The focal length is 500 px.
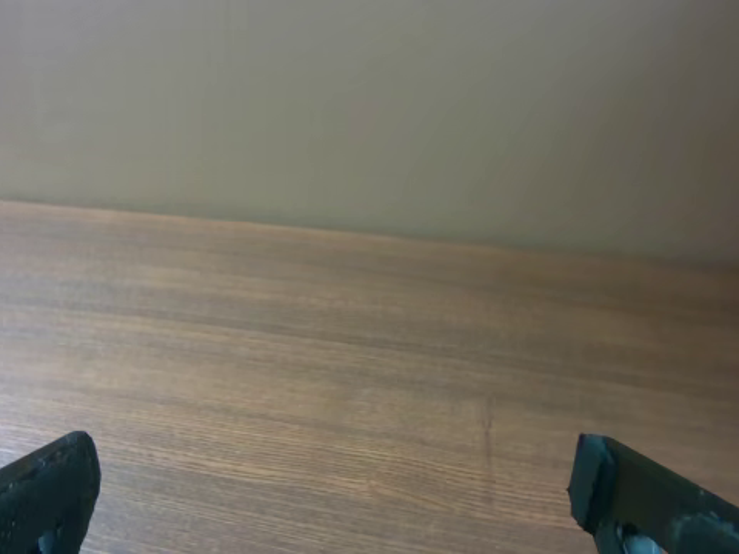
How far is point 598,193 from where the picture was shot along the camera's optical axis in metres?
0.606

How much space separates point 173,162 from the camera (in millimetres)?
628

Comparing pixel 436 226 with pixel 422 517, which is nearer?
pixel 422 517

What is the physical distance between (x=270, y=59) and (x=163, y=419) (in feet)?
1.353

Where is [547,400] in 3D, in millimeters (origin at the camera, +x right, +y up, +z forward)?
(135, -94, 387)

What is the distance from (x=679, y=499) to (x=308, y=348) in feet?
1.197

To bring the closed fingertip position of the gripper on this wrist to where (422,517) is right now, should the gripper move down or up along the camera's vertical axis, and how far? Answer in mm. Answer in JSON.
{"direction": "down", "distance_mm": 105}

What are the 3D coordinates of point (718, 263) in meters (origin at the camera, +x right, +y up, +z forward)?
(0.427, 0.016, 0.631)

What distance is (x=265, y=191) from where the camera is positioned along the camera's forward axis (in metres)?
0.637

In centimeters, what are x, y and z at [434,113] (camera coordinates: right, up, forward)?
(7.4, 18.8, 57.6)

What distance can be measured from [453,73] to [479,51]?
0.111 ft

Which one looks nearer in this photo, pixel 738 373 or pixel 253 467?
pixel 253 467

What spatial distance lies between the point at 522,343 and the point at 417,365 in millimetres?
104

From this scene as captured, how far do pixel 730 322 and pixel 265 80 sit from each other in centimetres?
55.2

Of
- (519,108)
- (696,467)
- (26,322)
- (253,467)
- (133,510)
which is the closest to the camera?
(133,510)

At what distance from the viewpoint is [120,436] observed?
324mm

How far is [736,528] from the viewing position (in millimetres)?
64

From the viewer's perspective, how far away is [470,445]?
342mm

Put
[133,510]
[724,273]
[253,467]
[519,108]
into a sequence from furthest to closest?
[724,273], [519,108], [253,467], [133,510]

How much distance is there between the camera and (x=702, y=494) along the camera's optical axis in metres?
0.072

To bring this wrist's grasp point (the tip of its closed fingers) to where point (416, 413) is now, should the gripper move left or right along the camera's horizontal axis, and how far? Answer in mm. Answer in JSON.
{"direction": "right", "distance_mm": 39}

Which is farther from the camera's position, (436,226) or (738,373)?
(436,226)

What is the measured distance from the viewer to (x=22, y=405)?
0.339 m

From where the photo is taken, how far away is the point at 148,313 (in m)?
0.451

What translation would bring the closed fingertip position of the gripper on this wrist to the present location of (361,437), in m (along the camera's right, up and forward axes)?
(-0.001, -0.075, 0.246)

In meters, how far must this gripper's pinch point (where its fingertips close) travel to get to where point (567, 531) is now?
0.256

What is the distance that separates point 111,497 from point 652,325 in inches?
18.89
